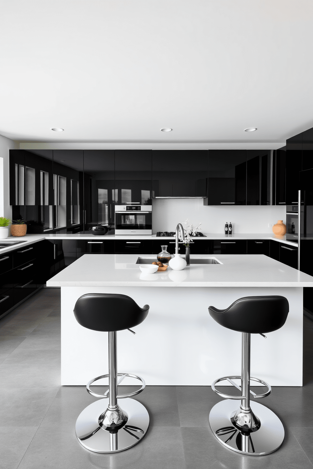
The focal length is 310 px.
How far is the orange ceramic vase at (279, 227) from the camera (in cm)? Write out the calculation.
Edges: (280, 220), (280, 235)
Actual span ≈ 26.9 cm
Span in the image = 235 − 220 = 15 px
Depth = focal length × actual span / span in the image = 310 × 26.9 / 15 = 555.9 cm
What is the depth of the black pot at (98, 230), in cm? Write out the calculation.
Edges: (89, 229), (108, 229)
Actual span ≈ 33.1 cm
Span in the image = 108 − 89 = 19 px
Depth = focal length × actual span / span in the image = 310 × 33.1 / 19 = 540.1 cm
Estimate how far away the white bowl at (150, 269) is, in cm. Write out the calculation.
Edges: (139, 267), (158, 267)
Actual span ≈ 14.8 cm
Span in the image = 158 − 139 = 19 px
Depth = focal length × actual span / span in the image = 310 × 14.8 / 19 = 241.5 cm
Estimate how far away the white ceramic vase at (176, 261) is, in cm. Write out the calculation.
Edges: (171, 258), (183, 269)
Actual span ≈ 13.1 cm
Span in the image = √((183 − 171)² + (269 − 258)²) = 16 px
Depth = focal length × actual span / span in the image = 310 × 13.1 / 16 = 253.8 cm
